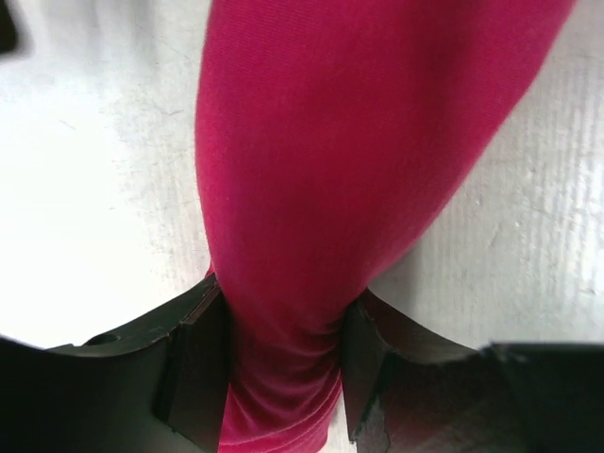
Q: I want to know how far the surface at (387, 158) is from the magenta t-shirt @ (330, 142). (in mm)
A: approx. 14 mm
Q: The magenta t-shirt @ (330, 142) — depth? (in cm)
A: approx. 9.0 cm
